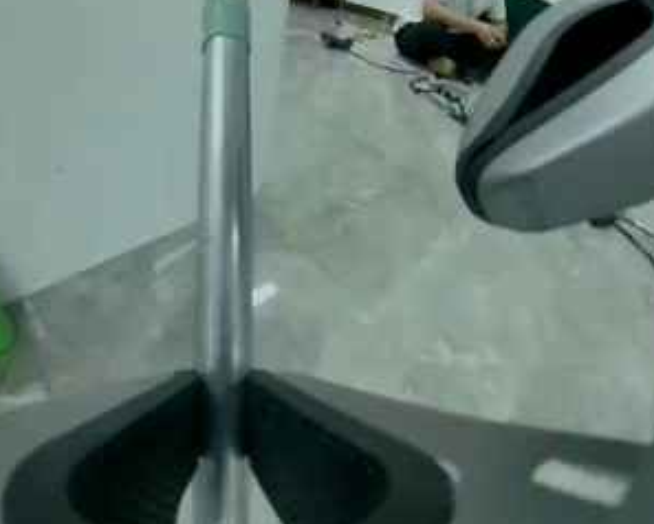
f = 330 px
Tell me if the handle at (225, 208) is farther away than the spot at (445, 49). (yes/no) No.
What's the distance from my viewpoint to the spot at (289, 199) (millimetres)? 595
What is the distance between the camera and the spot at (23, 271) (millimetres)? 300
From where this photo was taken, how far away is the spot at (89, 221) (millimetres)? 339
the depth at the person at (472, 5) (millimetres)? 1412
